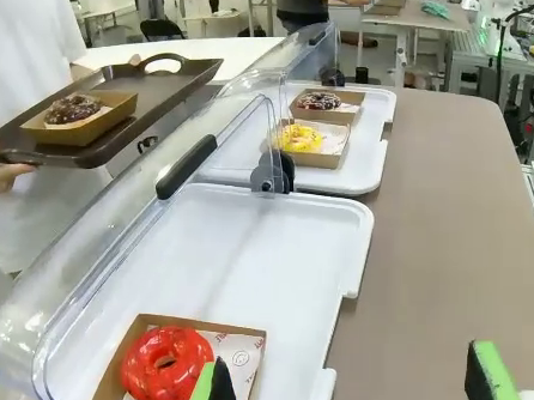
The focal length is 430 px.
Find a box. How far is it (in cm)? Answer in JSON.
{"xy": [344, 115], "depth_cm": 84.2}
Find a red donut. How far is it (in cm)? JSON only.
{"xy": [163, 363], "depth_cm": 38.3}
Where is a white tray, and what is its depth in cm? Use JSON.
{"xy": [230, 255], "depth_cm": 54.6}
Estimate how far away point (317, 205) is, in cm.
60.5
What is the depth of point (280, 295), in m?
0.493
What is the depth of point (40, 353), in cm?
22.0
